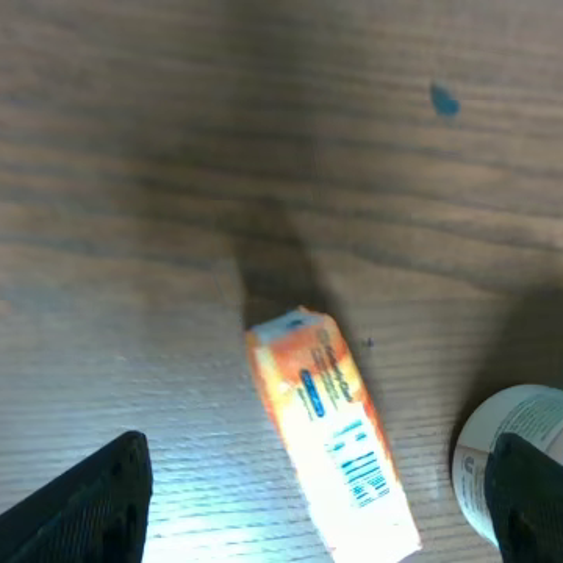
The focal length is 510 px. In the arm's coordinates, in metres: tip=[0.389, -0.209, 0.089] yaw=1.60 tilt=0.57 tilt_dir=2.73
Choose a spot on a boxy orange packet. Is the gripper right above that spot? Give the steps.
Boxy orange packet: pixel (308, 382)
Going straight down, the gripper lands at: (243, 385)
Gap right in the picture ≈ 0.010 m
Gap up in the picture ≈ 0.009 m
Picture right, in the arm's axes = (cos(yaw), sin(yaw)) = (cos(1.60), sin(1.60)) = (-0.029, 1.000)
Picture up, in the arm's axes = (-sin(yaw), cos(yaw)) = (-1.000, -0.029)
Move = gap right · picture right + gap up · picture up = 0.010 · (-0.029, 1.000) + 0.009 · (-1.000, -0.029) = (-0.009, 0.010) m
New position = tip + move = (0.389, -0.209) + (-0.009, 0.010) = (0.380, -0.199) m
Distance to move = √((-0.009)² + 0.010²) = 0.013 m
Lined up (within 0.02 m)? 0.013 < 0.02, so yes
